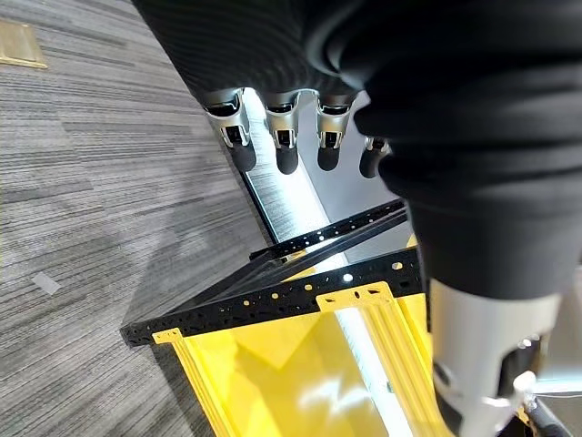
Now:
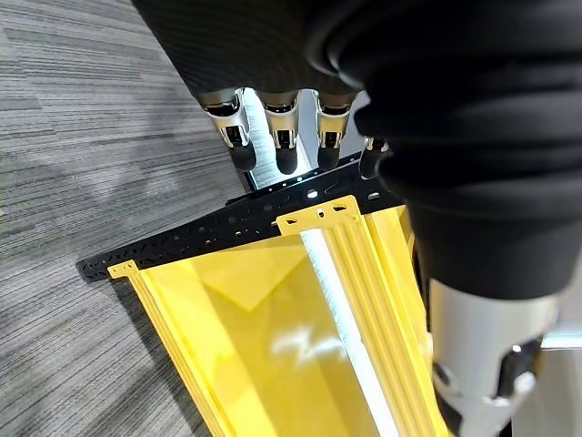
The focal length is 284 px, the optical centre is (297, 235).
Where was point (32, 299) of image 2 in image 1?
[82, 367]
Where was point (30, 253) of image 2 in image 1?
[81, 322]
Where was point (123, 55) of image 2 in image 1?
[160, 133]
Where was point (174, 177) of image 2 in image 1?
[203, 237]
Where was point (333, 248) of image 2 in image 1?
[370, 326]
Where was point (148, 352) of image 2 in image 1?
[183, 414]
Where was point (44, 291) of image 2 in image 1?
[92, 358]
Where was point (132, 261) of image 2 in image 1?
[177, 329]
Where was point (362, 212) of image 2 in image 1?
[394, 296]
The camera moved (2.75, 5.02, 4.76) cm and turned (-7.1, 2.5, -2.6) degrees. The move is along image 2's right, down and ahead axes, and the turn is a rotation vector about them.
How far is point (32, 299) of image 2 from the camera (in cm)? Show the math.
Match in image 1: (82, 367)
Lens distortion: small
With the camera's turn undone = (82, 367) rotated by (7.1, -2.5, 2.6) degrees = (68, 320)
Disparity in x = 68 − 32 = 36 px
Pixels from centre = 68 − 297 = -229 px
Depth = (focal length × move right − pixels from centre × move ahead) / disparity = (284 × 2.75 − (-229) × 4.76) / 36 = (781 − (-1090.04)) / 36 = 1871.04 / 36 = 52.0 cm
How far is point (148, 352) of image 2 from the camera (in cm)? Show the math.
Match in image 1: (183, 414)
Lens distortion: small
With the camera's turn undone = (183, 414) rotated by (7.1, -2.5, 2.6) degrees = (169, 366)
Disparity in x = 169 − 148 = 21 px
Pixels from centre = 169 − 297 = -128 px
Depth = (focal length × move right − pixels from centre × move ahead) / disparity = (284 × 2.75 − (-128) × 4.76) / 21 = (781 − (-609.28)) / 21 = 1390.28 / 21 = 66.2 cm
